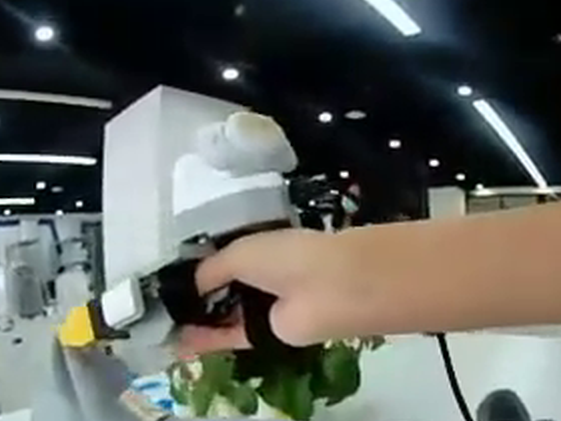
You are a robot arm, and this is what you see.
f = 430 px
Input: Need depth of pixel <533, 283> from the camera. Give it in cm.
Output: Estimated at 14.6 centimetres.
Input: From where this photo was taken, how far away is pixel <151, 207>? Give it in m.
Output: 3.382 metres, roughly.
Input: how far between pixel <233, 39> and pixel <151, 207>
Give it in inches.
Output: approx 59.9 inches
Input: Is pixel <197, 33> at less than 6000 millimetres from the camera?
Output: yes
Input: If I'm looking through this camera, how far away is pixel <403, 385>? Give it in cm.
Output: 97.6 centimetres, roughly.
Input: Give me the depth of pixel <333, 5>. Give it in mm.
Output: Roughly 2982 millimetres.
